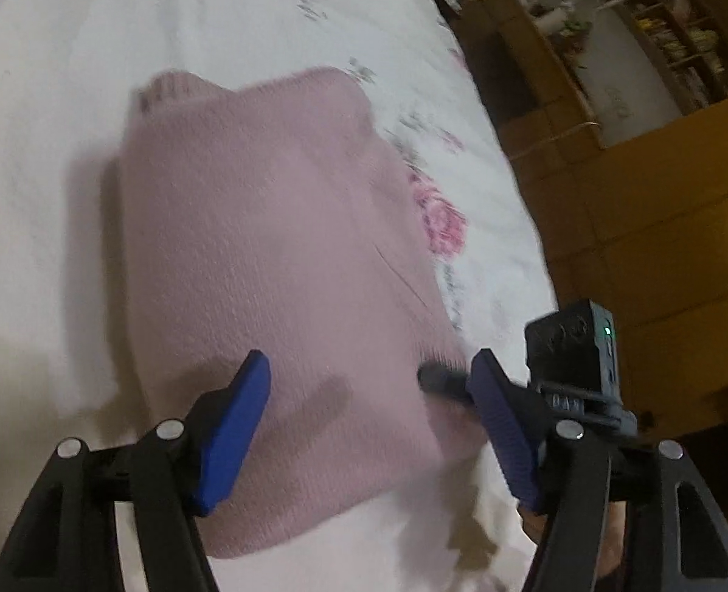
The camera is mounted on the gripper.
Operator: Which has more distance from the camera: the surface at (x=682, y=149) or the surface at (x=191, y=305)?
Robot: the surface at (x=682, y=149)
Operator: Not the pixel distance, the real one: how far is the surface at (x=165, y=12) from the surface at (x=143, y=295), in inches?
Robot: approx. 9.7 inches
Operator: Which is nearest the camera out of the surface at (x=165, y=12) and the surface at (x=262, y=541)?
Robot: the surface at (x=262, y=541)
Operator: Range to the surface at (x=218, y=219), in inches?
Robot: approx. 6.0 inches
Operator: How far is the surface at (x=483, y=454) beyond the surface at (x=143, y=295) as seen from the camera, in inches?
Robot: approx. 7.9 inches
